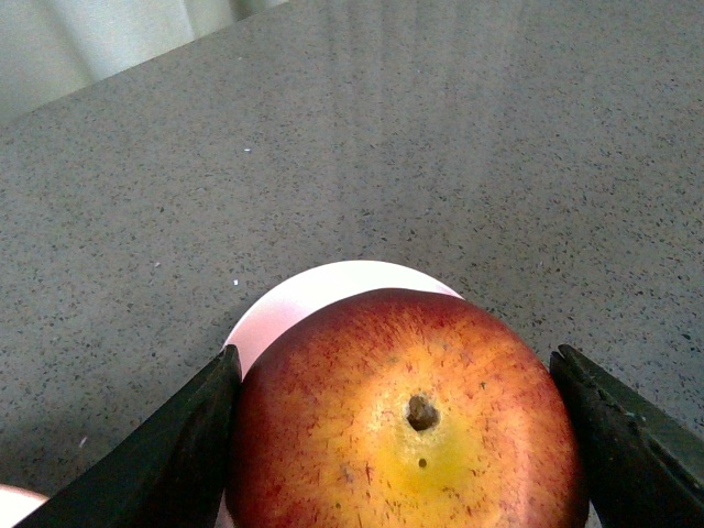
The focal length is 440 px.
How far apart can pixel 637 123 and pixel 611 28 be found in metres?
0.144

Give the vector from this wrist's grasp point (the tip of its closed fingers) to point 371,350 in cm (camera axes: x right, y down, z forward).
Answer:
(-0.5, -0.7, -2.3)

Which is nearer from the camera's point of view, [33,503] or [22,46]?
[33,503]

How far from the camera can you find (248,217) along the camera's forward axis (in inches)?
10.99

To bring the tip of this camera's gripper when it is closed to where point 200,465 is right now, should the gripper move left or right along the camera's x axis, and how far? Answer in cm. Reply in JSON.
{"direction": "left", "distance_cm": 3.5}

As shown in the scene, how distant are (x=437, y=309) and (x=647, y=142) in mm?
312

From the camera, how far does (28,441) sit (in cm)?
20.0

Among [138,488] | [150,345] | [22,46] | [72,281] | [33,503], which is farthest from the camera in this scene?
[22,46]

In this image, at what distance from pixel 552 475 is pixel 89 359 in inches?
8.96

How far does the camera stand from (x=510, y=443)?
0.072m

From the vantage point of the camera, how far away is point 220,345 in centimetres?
22.8

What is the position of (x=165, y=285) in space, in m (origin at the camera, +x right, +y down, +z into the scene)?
(-0.106, 0.008, 0.251)

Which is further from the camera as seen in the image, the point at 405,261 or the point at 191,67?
the point at 191,67

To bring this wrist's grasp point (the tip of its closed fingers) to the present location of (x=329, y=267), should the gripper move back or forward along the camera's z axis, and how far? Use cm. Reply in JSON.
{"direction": "forward", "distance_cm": 9.9}

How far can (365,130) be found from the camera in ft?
1.068

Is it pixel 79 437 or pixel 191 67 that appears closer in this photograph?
pixel 79 437

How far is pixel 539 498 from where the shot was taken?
0.229 ft

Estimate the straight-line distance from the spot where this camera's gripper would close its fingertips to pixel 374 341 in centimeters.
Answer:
2.4

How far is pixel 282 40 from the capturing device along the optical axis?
0.406 metres

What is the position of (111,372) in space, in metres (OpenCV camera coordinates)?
(-0.121, 0.051, 0.220)

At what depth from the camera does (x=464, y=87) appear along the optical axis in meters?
0.354

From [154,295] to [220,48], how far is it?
26.7 centimetres

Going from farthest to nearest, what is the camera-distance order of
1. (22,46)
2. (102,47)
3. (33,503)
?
(102,47) > (22,46) > (33,503)

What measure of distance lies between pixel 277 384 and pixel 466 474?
36 mm

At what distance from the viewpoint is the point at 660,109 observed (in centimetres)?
33.0

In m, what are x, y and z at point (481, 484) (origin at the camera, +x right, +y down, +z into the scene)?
(0.021, 0.034, 0.069)

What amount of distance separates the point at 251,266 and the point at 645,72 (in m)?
0.357
